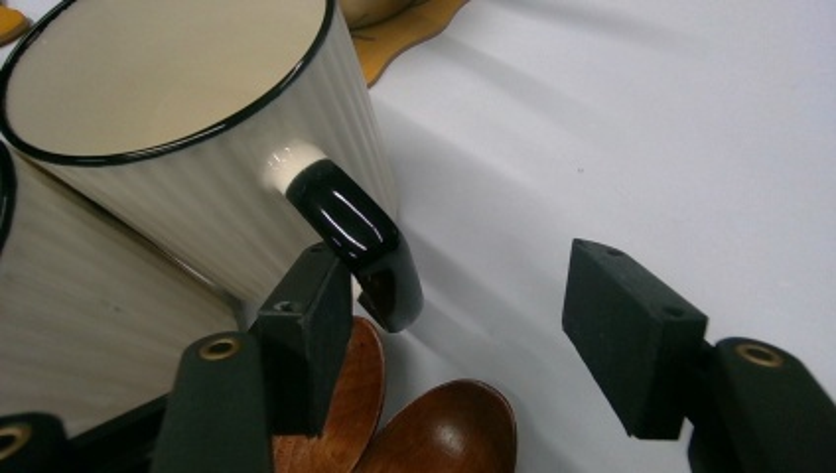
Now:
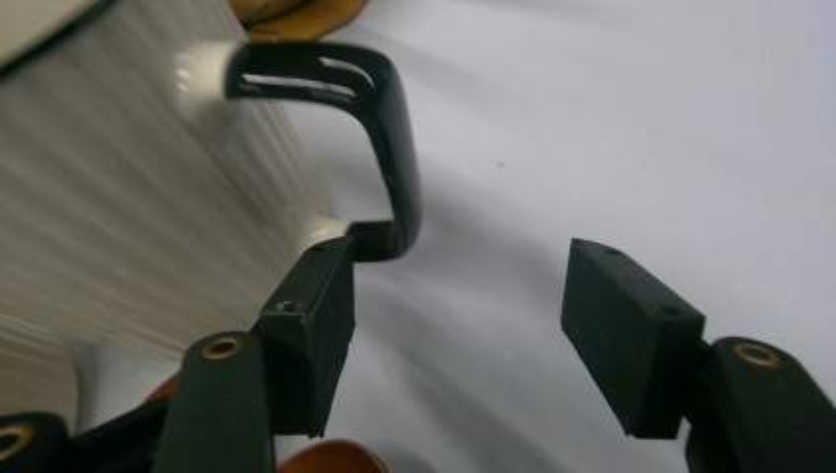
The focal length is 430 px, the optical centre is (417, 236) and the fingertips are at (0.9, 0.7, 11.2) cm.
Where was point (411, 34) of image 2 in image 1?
[496, 47]
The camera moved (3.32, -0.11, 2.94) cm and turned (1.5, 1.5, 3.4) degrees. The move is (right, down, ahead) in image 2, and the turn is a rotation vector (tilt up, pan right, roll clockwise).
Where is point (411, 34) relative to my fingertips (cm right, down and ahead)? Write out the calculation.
In image 1: (496, 47)
Lens distortion: small
With the camera's turn undone = (496, 47) rotated by (-1.5, -1.5, -3.4) degrees = (473, 57)
Parallax in x = 473 − 411 = 62 px
Pixels from centre = 473 − 417 = 56 px
Depth = (focal length × move right − pixels from centre × move ahead) ÷ parallax = (430 × 3.32 − 56 × 2.94) ÷ 62 = (1427.6 − 164.64) ÷ 62 = 1262.96 ÷ 62 = 20.4 cm
Right of the camera = (x − centre x) × depth ÷ focal length = (411 − 417) × 20.4 ÷ 430 = -0.3 cm
Down from the camera = (y − centre y) × depth ÷ focal length = (34 − 236) × 20.4 ÷ 430 = -9.6 cm
From the fingertips = (right, down, depth) − fingertips = (-0.3, -9.6, 20.4) − (0.9, 0.7, 11.2) = (-1.2, -10.3, 9.2) cm
Would closing now pinch that exact spot? no
